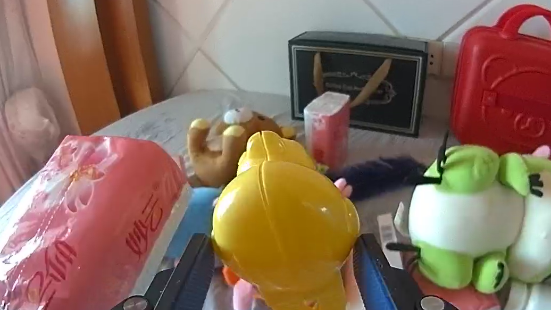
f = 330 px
If the red case located at (525, 94) were pushed to the right in the image, would it end up nearer the photo's centre?
Options: yes | no
-> no
Would a gripper nudging the black box located at (359, 89) straight to the image's closest side edge push it right or left?
Options: left | right
-> right
Pushed sideways the short way to the frame's border, which border does the red case located at (525, 94) hit, left or right?
Options: left | right
-> right
